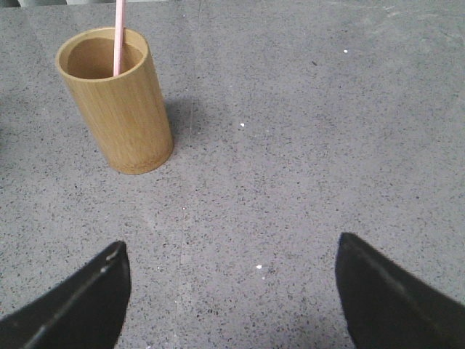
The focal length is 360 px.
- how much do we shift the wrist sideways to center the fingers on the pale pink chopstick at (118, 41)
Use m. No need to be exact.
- 0.11 m to the left
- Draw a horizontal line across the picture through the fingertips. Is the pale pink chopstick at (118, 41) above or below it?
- above
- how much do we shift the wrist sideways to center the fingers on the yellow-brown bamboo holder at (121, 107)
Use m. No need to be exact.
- 0.10 m to the left
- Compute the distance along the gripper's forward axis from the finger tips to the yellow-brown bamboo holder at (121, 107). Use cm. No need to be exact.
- 21 cm
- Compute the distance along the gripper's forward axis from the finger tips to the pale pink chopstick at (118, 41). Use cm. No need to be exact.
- 25 cm
